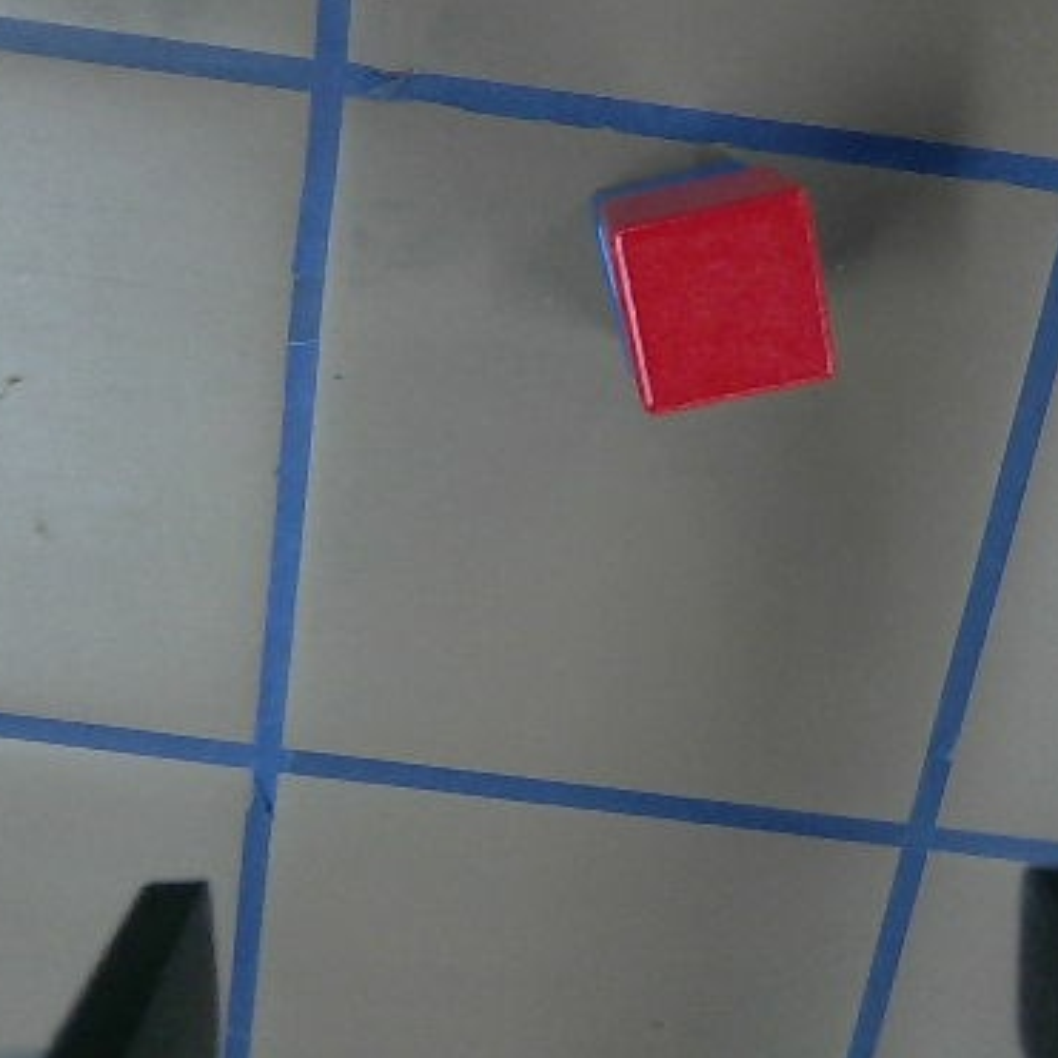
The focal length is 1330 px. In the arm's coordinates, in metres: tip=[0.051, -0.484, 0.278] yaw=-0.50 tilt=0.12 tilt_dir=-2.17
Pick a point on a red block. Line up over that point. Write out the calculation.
Red block: at (711, 252)
Where the gripper would land: (557, 399)
Error right in the image ≈ 0.036 m
Error up in the image ≈ 0.057 m
Image right, in the arm's axes = (cos(yaw), sin(yaw)) = (cos(-0.50), sin(-0.50)) = (0.878, -0.479)
Image up, in the arm's axes = (-sin(yaw), cos(yaw)) = (0.479, 0.878)
Move = error right × image right + error up × image up = 0.036 × (0.878, -0.479) + 0.057 × (0.479, 0.878) = (0.059, 0.033) m
Goal = tip + move = (0.051, -0.484) + (0.059, 0.033) = (0.110, -0.451) m
Length of the move = √(0.059² + 0.033²) = 0.068 m
Lined up already (within 0.02 m)? 0.068 ≥ 0.02, so no
